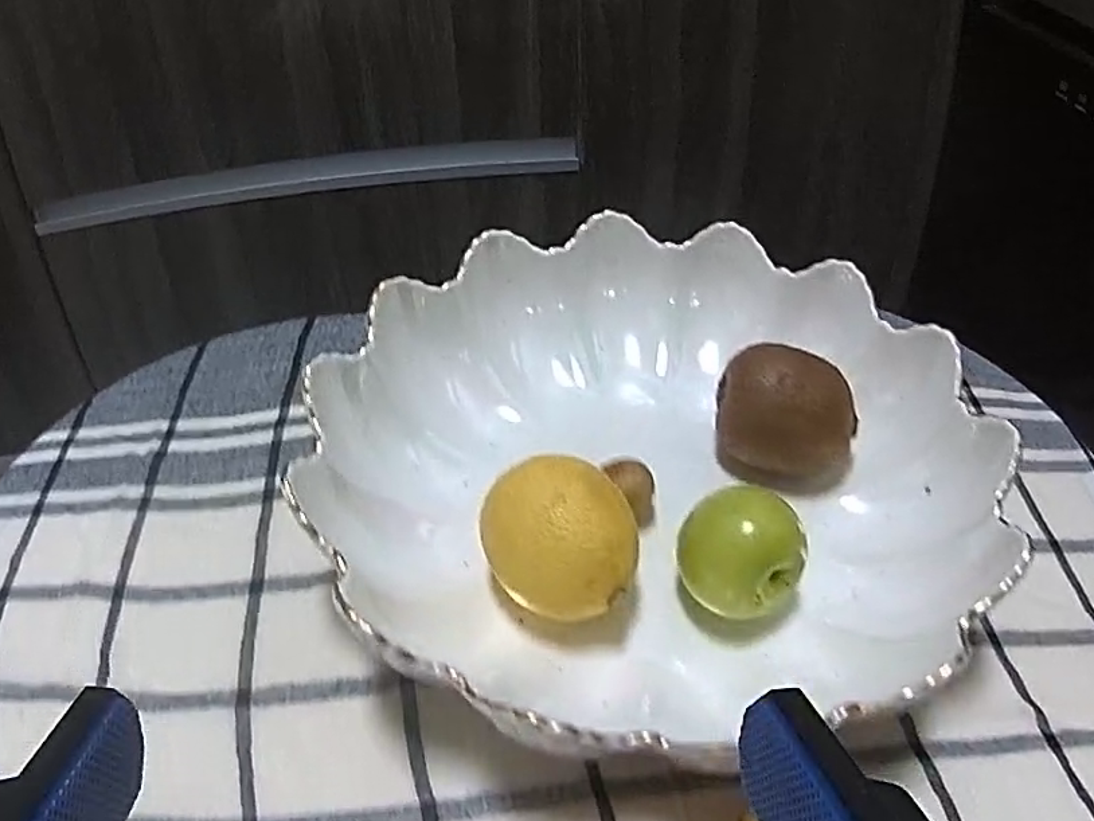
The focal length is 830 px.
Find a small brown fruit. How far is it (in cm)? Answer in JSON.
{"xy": [789, 417], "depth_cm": 31.3}
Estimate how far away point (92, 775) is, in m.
0.088
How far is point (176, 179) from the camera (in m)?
0.767
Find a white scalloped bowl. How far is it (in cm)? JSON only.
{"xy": [596, 351], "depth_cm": 38.9}
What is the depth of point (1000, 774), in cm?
23.6
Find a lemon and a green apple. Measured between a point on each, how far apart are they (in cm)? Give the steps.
Lemon: at (558, 526), depth ~ 27.3 cm
Green apple: at (737, 551), depth ~ 27.0 cm
Offset in the image plane ~ 6.3 cm
Depth offset = 27.3 - 27.0 = 0.3 cm
Total distance = sqrt(offset in the image plane**2 + depth offset**2) = sqrt(6.3**2 + 0.3**2) = 6.3 cm
